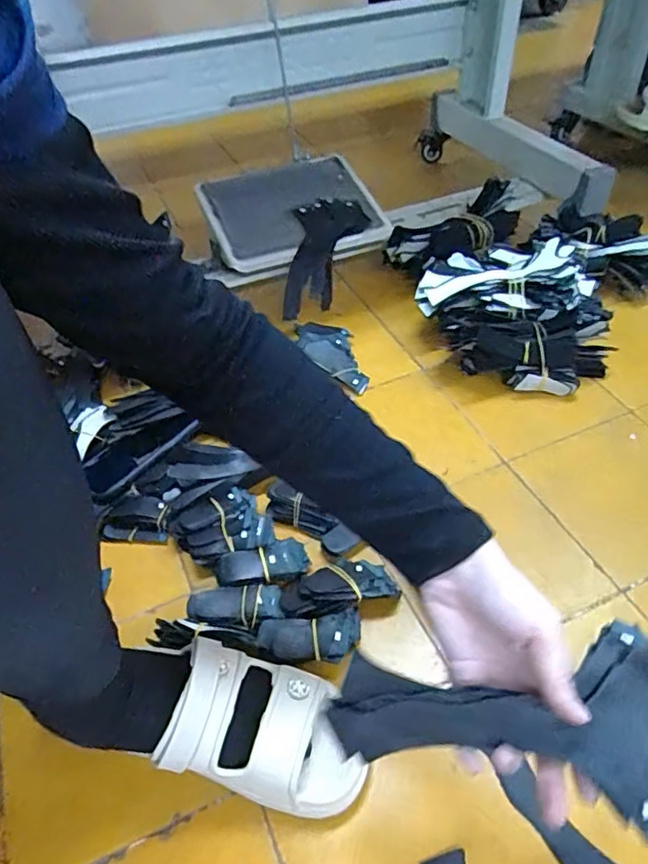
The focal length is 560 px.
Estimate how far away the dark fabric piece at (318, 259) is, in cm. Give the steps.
Edge pixels: (334, 198), (323, 311)
True size ≈ 17.6 cm
Size in pixels = √((334 − 323)² + (311 − 198)²) = 114 px
Depth = focal length × true size / size in pixels = 560 × 17.6 / 114 = 86.5 cm
